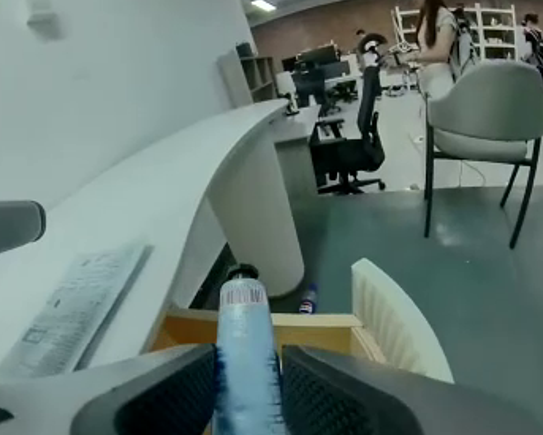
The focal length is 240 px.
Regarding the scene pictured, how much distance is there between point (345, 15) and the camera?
4.11m

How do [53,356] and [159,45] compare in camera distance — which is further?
[159,45]

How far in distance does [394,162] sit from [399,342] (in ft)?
8.34

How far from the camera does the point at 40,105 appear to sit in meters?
0.47

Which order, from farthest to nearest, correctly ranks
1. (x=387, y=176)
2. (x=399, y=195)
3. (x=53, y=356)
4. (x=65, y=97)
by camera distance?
(x=387, y=176)
(x=399, y=195)
(x=65, y=97)
(x=53, y=356)

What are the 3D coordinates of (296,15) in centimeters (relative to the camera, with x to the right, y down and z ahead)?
(60.8, -428.7, 430.4)

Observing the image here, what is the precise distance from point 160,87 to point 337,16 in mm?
5172

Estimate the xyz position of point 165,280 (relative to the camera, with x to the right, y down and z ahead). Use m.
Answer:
(-0.070, 0.042, 0.147)

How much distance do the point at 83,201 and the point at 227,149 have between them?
309mm

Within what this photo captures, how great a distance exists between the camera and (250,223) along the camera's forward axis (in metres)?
0.81

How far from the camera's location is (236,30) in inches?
65.85

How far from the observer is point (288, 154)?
5.112ft

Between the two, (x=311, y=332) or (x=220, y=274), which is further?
(x=220, y=274)

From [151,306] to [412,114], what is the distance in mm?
4506

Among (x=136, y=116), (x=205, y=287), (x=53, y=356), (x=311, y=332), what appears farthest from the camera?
(x=205, y=287)

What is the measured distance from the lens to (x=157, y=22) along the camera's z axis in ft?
2.93

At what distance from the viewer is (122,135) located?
2.478ft

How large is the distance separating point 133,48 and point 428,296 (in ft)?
5.05

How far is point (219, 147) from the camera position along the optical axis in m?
0.41

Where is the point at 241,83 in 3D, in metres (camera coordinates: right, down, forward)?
(-0.177, -0.847, 1.402)

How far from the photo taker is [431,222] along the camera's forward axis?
118.0 cm

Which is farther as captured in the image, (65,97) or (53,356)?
(65,97)

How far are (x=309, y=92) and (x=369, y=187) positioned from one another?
6.827 ft
